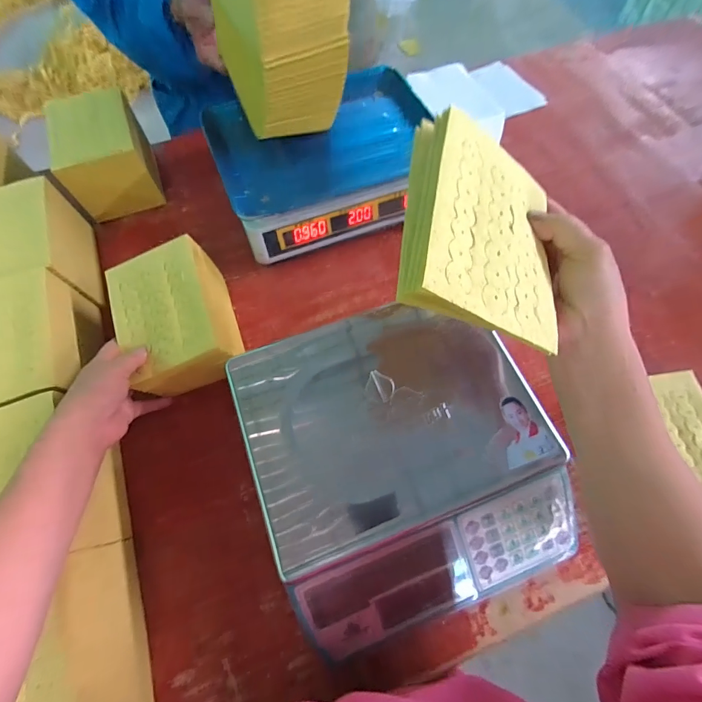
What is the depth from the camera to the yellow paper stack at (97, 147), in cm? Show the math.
Edge pixels: (83, 93), (119, 218)
True span across the view ≈ 21.1 cm
Apparent span = sqrt((119 - 83)^2 + (218 - 93)^2) = 130 px
Focal length ≈ 360 px
Depth = focal length * true span / apparent span = 360 * 21.1 / 130 = 58.4 cm
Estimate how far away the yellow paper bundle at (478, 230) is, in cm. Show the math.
Edge pixels: (451, 108), (555, 354)
True span across the view ≈ 19.4 cm
Apparent span = sqrt((555 - 451)^2 + (354 - 108)^2) = 267 px
Depth = focal length * true span / apparent span = 360 * 19.4 / 267 = 26.2 cm
